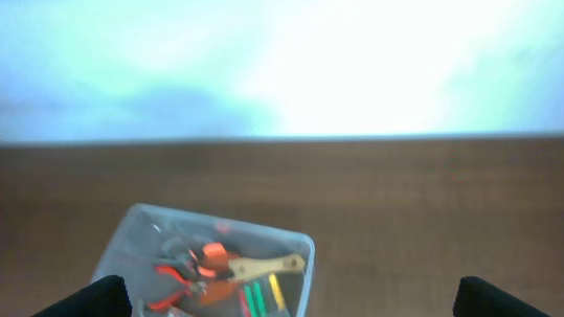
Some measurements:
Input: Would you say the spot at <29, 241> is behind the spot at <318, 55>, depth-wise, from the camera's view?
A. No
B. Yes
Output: B
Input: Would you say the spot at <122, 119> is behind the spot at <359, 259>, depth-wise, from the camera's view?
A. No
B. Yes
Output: B
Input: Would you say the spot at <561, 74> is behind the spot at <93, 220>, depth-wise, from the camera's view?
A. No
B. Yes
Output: A
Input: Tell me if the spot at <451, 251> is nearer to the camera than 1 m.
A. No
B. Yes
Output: B
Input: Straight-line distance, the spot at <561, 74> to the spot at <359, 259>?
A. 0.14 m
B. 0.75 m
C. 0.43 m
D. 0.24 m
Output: C
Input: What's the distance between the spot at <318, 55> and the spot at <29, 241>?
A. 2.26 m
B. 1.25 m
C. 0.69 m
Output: C
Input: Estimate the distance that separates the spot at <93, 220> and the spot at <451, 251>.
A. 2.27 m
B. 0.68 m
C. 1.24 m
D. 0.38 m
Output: B
